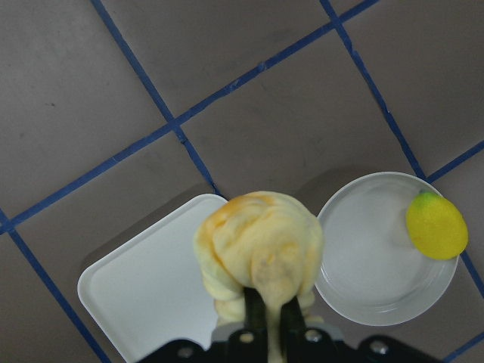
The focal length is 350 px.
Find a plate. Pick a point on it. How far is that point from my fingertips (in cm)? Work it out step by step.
Where the fingertips would meet: at (269, 308), depth ≈ 16.0 cm
Plate: at (376, 281), depth ≈ 46.9 cm
Forward = object depth − fingertip depth = 46.9 − 16.0 = 30.9 cm
Right of the fingertips ≈ 16.6 cm
Down from the fingertips ≈ 7.6 cm
Straight-line distance = √(forward² + right² + down²) = √(30.9² + 16.6² + 7.6²) = 35.9 cm
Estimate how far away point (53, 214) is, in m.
0.43
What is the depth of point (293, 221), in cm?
16.5
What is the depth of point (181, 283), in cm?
45.1
